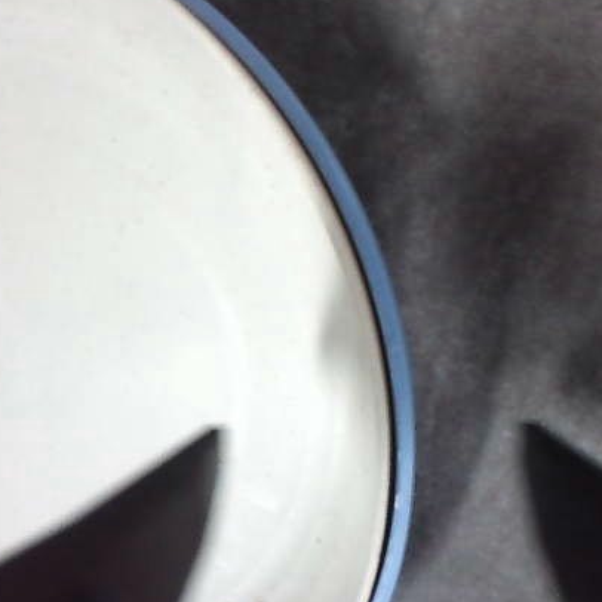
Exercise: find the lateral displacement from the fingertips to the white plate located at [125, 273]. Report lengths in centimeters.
left: 6

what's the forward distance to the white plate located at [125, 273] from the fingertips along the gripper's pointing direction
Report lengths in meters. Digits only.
0.04

